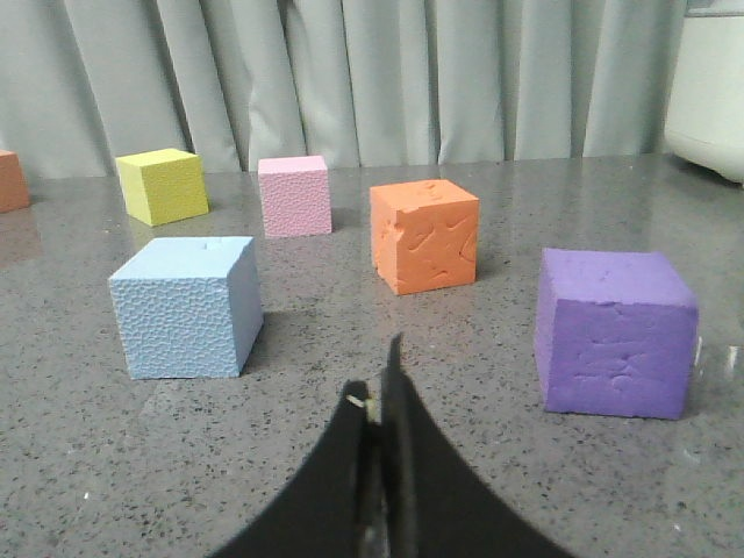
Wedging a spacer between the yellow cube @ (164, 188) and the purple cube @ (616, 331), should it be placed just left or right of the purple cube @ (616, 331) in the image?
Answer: left
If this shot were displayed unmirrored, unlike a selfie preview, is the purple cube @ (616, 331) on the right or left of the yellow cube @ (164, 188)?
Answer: right
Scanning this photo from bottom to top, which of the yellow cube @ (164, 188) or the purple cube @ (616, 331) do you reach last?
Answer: the yellow cube
